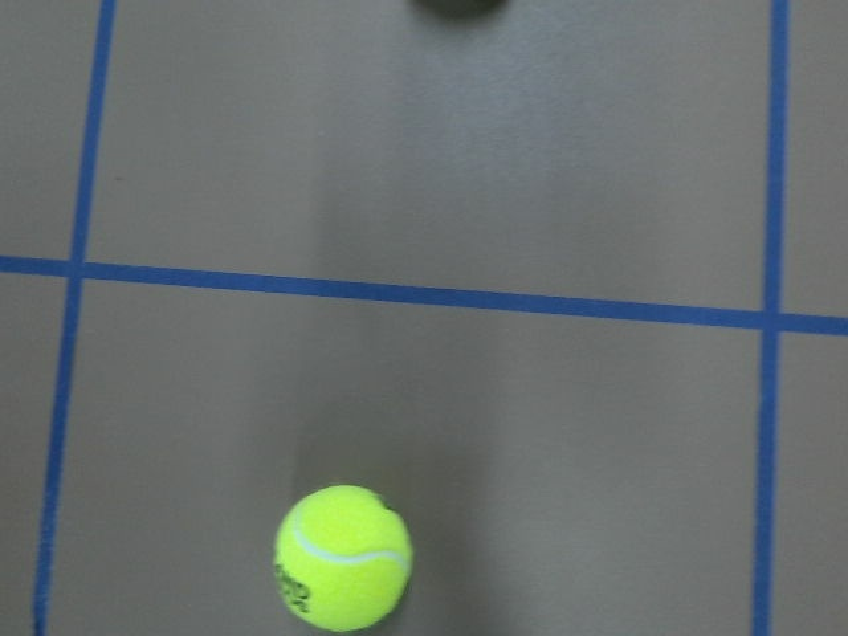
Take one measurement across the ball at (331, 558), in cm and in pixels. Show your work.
Actual span ≈ 6.7 cm
Edge pixels: (274, 558), (411, 558)
Span in the image = 411 - 274 = 137 px
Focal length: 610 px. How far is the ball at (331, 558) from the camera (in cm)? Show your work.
Depth = focal length × actual span / span in the image = 610 × 6.7 / 137 = 29.8 cm
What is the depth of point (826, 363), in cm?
33.8
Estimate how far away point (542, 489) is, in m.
0.35
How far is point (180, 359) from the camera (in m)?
0.37
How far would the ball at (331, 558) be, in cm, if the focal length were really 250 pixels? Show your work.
Depth = focal length × actual span / span in the image = 250 × 6.7 / 137 = 12.2 cm
